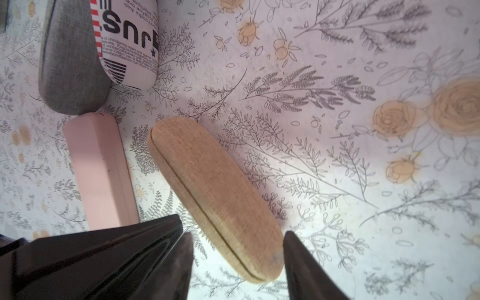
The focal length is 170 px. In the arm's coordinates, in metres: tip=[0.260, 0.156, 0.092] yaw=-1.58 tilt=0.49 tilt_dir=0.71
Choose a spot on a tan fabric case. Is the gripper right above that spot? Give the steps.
Tan fabric case: at (229, 209)
Going straight down, the gripper lands at: (259, 204)
Error right in the picture ≈ -0.018 m
Error up in the picture ≈ 0.003 m
Picture right, in the arm's axes = (cos(yaw), sin(yaw)) = (cos(-1.58), sin(-1.58)) = (-0.009, -1.000)
Picture up, in the arm's axes = (-sin(yaw), cos(yaw)) = (1.000, -0.009)
Move = error right * picture right + error up * picture up = -0.018 * (-0.009, -1.000) + 0.003 * (1.000, -0.009) = (0.003, 0.018) m
New position = tip + move = (0.260, 0.156) + (0.003, 0.018) = (0.263, 0.174) m
Length of the move = sqrt(0.003^2 + 0.018^2) = 0.018 m
Lined up (within 0.02 m)? 0.018 < 0.02, so yes
